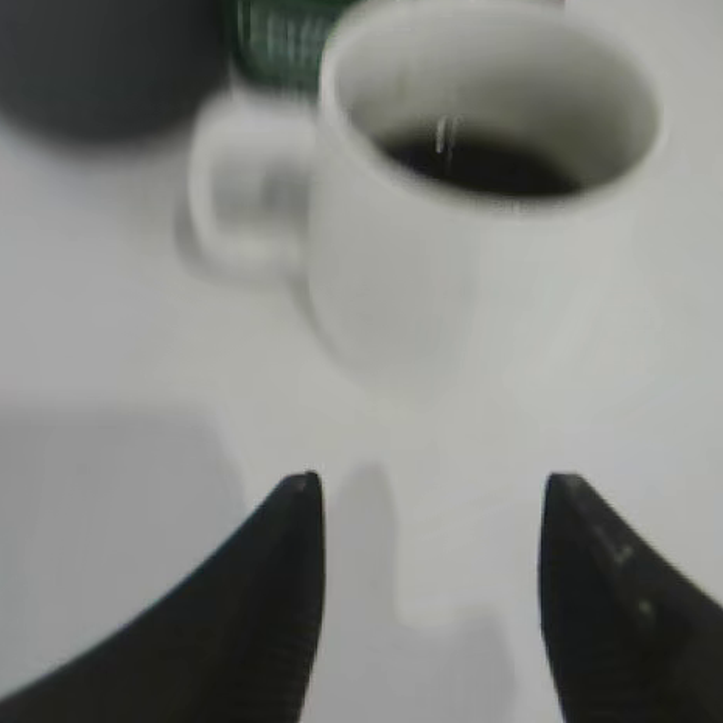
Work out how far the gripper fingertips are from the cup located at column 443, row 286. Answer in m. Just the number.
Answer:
0.072
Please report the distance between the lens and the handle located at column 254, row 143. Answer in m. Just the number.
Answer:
0.184
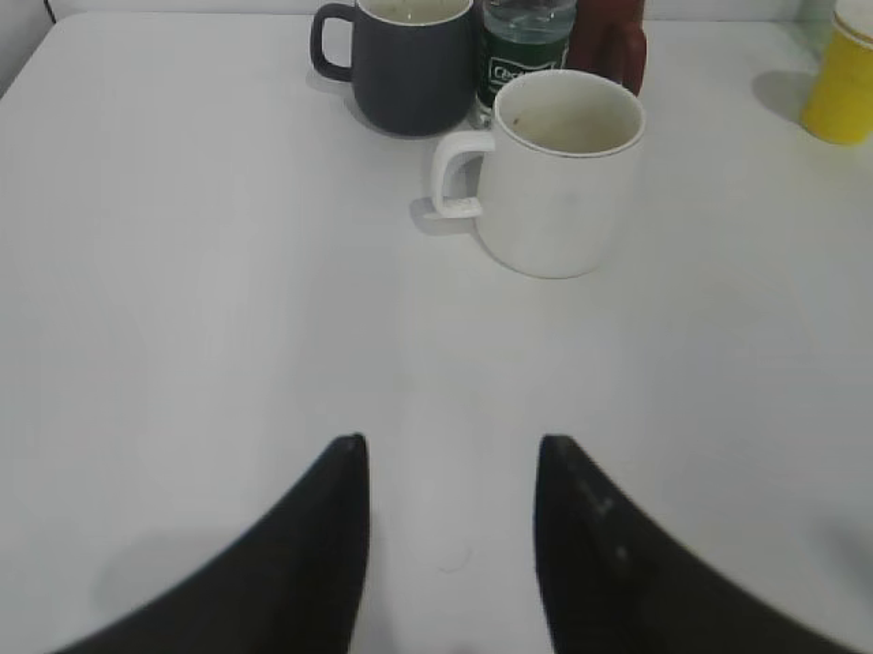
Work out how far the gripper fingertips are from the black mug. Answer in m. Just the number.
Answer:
0.373
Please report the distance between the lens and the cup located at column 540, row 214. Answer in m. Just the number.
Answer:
0.362
